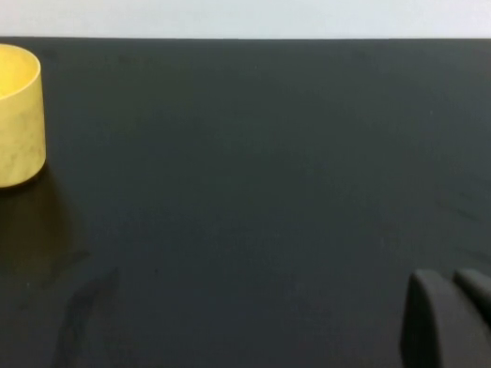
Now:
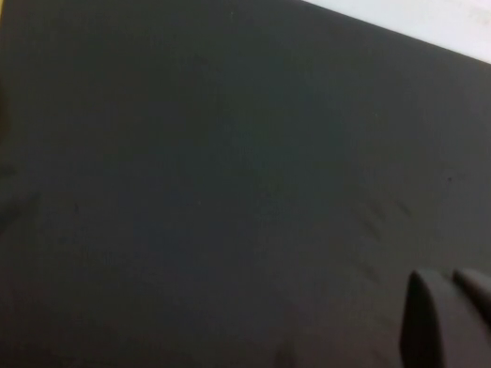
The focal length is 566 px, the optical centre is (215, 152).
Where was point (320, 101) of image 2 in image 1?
[370, 114]
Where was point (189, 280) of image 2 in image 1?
[294, 310]
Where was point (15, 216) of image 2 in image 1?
[100, 292]
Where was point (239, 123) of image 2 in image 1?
[296, 153]
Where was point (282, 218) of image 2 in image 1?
[371, 227]
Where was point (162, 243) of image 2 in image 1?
[255, 282]
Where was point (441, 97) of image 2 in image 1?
out of view
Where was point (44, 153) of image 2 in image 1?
[114, 228]
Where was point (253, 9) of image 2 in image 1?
[275, 57]
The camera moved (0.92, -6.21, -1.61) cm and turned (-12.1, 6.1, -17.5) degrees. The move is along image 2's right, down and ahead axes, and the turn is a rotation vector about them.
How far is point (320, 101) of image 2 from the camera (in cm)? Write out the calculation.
Same point in image 1: (370, 114)
Lens distortion: small
Without the rotation = (370, 114) rotated by (12.1, -6.1, 17.5) degrees = (333, 35)
Shift in y = 35 - 101 = -66 px
Pixels from centre = 35 - 152 = -117 px
Depth = (focal length × move down - pixels from centre × move ahead) / shift = (566 × (-6.21) - (-117) × (-1.61)) / (-66) = (-3514.86 - 188.37) / (-66) = -3703.23 / (-66) = 56.1 cm
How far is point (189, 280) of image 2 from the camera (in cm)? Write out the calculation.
Same point in image 1: (294, 310)
Lens distortion: small
Without the rotation = (294, 310) rotated by (12.1, -6.1, 17.5) degrees = (201, 194)
Shift in y = 194 - 280 = -86 px
Pixels from centre = 194 - 152 = 42 px
Depth = (focal length × move down - pixels from centre × move ahead) / shift = (566 × (-6.21) - 42 × (-1.61)) / (-86) = (-3514.86 - (-67.62)) / (-86) = -3447.24 / (-86) = 40.1 cm
